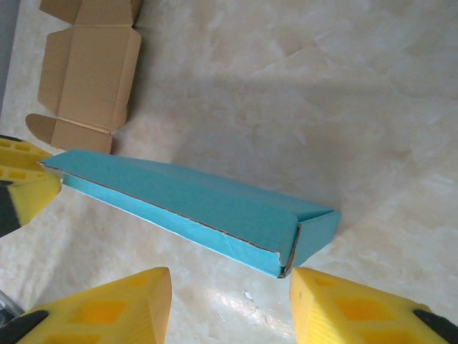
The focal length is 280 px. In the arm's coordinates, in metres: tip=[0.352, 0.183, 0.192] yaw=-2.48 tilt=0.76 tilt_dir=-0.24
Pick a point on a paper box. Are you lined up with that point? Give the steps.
Paper box: pixel (269, 231)
Where the gripper would land, going straight down: (275, 261)
Offset right in the image: about -0.005 m
Offset up in the image: about 0.013 m
Image right, in the arm's axes = (cos(yaw), sin(yaw)) = (cos(-2.48), sin(-2.48)) = (-0.789, -0.614)
Image up, in the arm's axes = (-sin(yaw), cos(yaw)) = (0.614, -0.789)
Move = offset right * image right + offset up * image up = -0.005 * (-0.789, -0.614) + 0.013 * (0.614, -0.789) = (0.012, -0.007) m
Goal = tip + move = (0.352, 0.183) + (0.012, -0.007) = (0.364, 0.176) m
Distance to move = sqrt(0.012^2 + (-0.007)^2) = 0.014 m
Lined up (within 0.02 m)? 0.014 < 0.02, so yes
